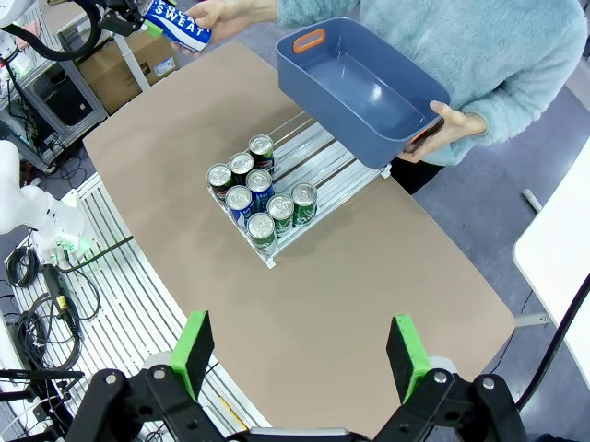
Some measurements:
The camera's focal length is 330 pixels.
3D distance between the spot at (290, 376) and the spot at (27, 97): 183 cm.
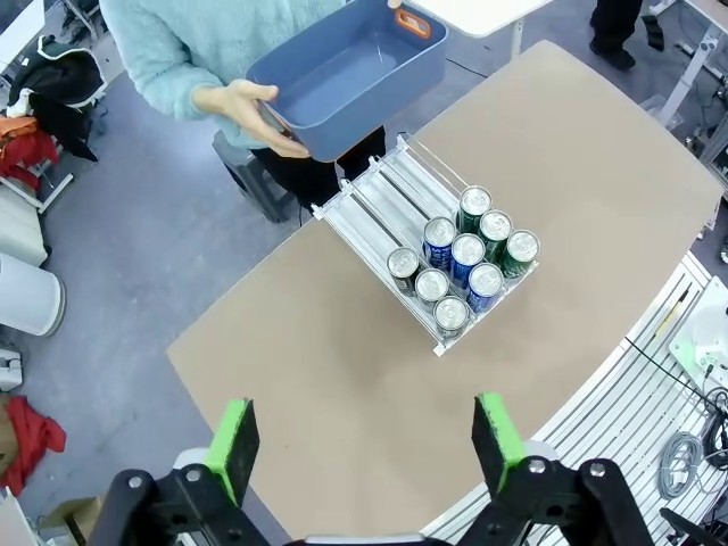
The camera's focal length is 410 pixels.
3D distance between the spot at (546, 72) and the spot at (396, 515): 101 cm.
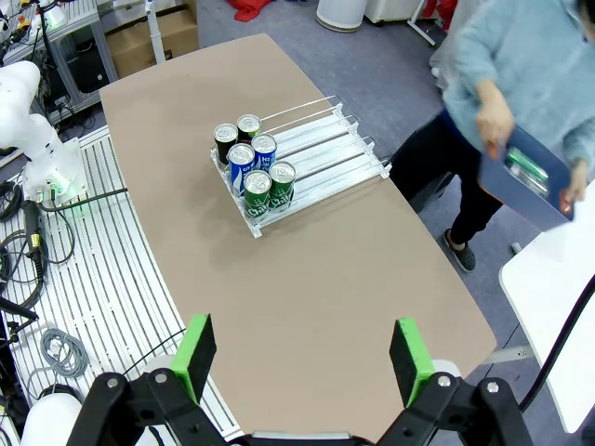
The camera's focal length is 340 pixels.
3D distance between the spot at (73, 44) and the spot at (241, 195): 218 cm.
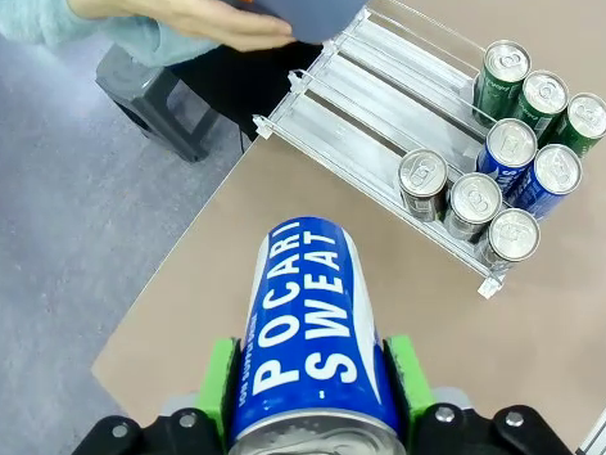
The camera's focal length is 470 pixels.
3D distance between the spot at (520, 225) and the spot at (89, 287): 163 cm.
